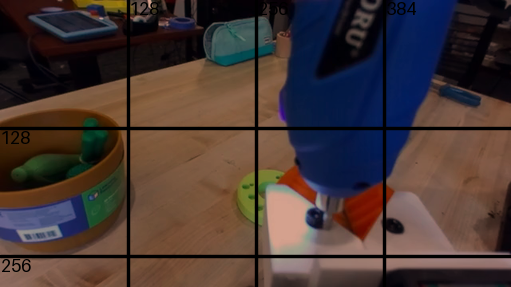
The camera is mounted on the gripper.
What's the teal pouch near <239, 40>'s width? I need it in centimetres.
10.2 cm
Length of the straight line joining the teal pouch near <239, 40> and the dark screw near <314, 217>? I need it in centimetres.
70.5 cm
